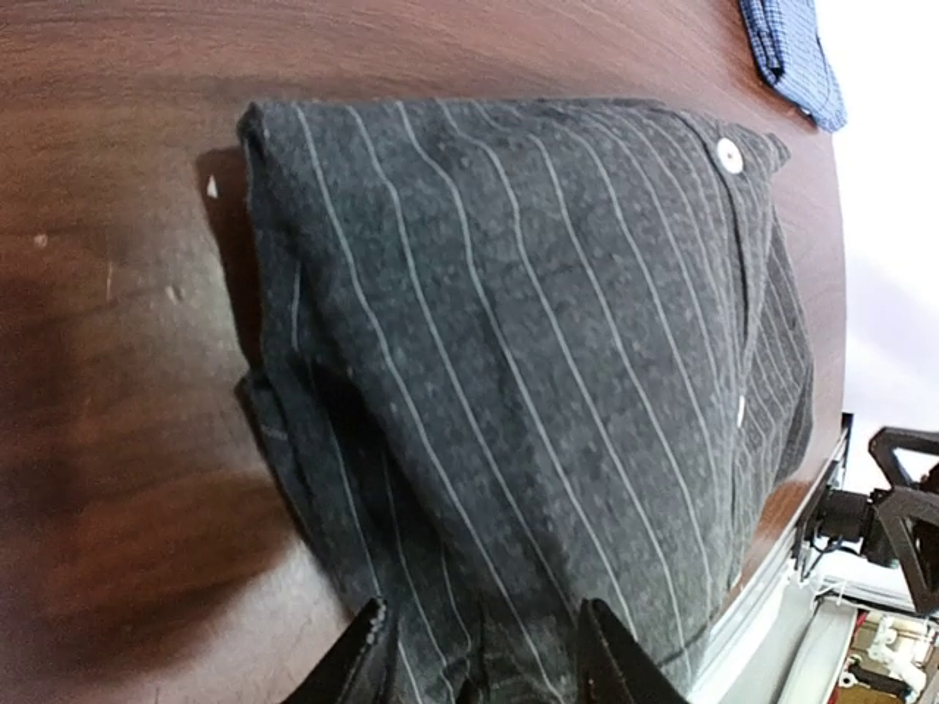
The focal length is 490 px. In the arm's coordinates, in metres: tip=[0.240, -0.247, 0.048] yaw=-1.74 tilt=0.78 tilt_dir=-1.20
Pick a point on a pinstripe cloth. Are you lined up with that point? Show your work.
Pinstripe cloth: pixel (533, 314)
Where the gripper would land, going straight down: (416, 577)
Offset right in the picture ≈ 0.011 m
Offset up in the picture ≈ 0.064 m
Picture right, in the arm's axes = (cos(yaw), sin(yaw)) = (cos(-1.74), sin(-1.74)) = (-0.168, -0.986)
Picture up, in the arm's axes = (-sin(yaw), cos(yaw)) = (0.986, -0.168)
Move = offset right × picture right + offset up × picture up = 0.011 × (-0.168, -0.986) + 0.064 × (0.986, -0.168) = (0.061, -0.022) m
Goal = tip + move = (0.240, -0.247) + (0.061, -0.022) = (0.301, -0.269) m
Distance to move = √(0.061² + (-0.022)²) = 0.065 m
Lined up (within 0.02 m)? 0.065 ≥ 0.02, so no
